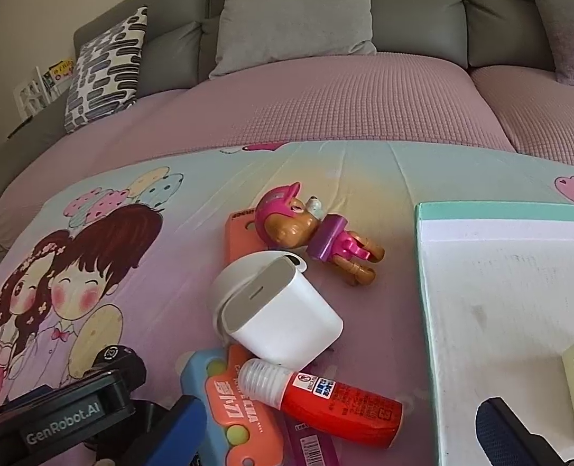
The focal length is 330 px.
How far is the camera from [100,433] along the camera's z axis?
12.8 centimetres

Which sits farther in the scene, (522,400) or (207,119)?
(207,119)

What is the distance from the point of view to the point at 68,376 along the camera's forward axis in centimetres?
19.5

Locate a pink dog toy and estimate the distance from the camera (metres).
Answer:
[312,234], 0.187 metres

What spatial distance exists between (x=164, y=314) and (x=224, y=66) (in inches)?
27.90

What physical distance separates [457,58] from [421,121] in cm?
53.3

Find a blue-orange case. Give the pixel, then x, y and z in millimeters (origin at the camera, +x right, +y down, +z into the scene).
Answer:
(238, 417), at (-25, 81, 129)

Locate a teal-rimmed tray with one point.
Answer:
(436,352)

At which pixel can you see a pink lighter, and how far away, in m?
(320, 464), 0.114 m

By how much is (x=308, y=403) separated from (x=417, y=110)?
38.9cm

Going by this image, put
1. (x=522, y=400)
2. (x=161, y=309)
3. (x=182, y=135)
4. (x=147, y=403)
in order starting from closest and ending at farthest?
(x=522, y=400) → (x=147, y=403) → (x=161, y=309) → (x=182, y=135)

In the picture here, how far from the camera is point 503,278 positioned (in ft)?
0.531

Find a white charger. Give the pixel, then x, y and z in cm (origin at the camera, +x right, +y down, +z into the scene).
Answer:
(280,314), at (-0.3, 3.4, 13.5)

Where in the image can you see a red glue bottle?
(333,401)

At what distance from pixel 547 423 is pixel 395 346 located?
92mm

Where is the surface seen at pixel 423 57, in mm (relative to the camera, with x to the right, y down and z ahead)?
(300, -445, 660)

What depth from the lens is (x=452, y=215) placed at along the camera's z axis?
182mm

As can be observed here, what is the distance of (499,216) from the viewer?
0.174m

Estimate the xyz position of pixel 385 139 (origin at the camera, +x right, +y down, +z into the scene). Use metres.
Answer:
(0.110, -0.113, 0.358)

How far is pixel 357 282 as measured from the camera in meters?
0.186

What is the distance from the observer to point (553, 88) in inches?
16.83

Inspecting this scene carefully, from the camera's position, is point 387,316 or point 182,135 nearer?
point 387,316

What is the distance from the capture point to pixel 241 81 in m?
0.630
